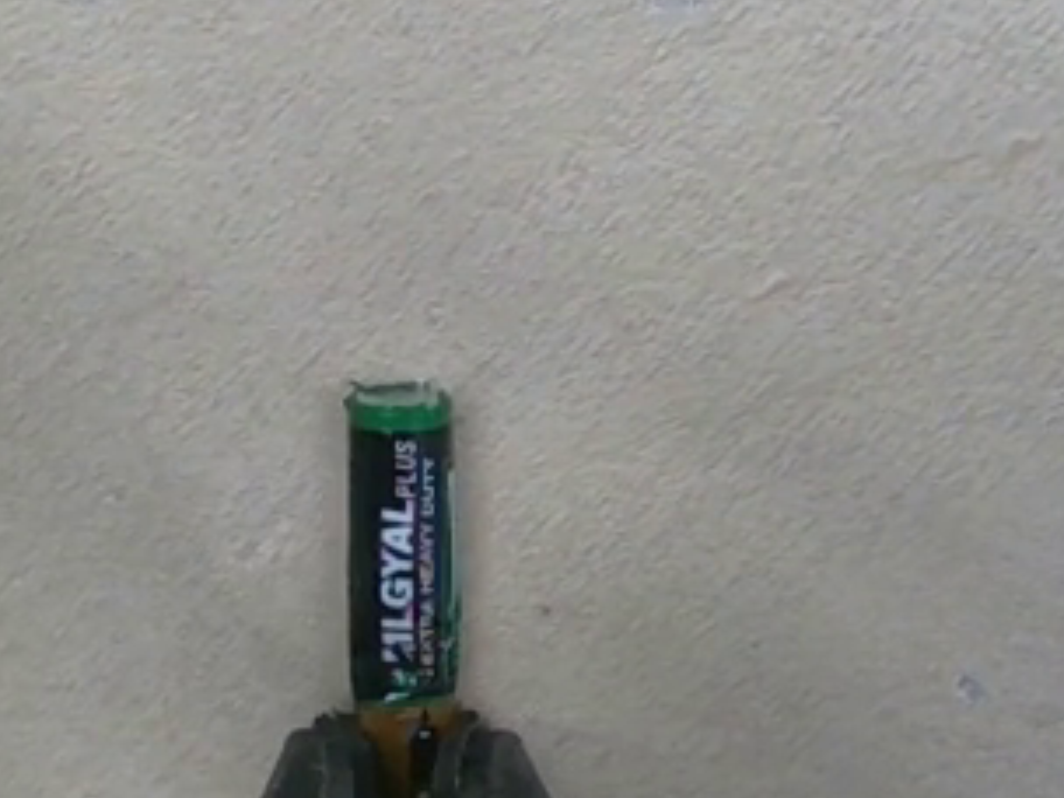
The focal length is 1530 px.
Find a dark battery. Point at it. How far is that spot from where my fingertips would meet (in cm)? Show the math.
Where the fingertips would meet: at (414, 725), depth: about 14.8 cm
Dark battery: at (400, 470), depth: about 14.0 cm
Forward = object depth - fingertip depth = 14.0 - 14.8 = -0.8 cm
Right of the fingertips: about -0.1 cm
Down from the fingertips: about -2.5 cm
Total distance = sqrt(forward^2 + right^2 + down^2) = sqrt((-0.8)^2 + (-0.1)^2 + (-2.5)^2) = 2.6 cm
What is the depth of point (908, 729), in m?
0.150
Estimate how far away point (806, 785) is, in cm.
15.2
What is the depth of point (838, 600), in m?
0.147
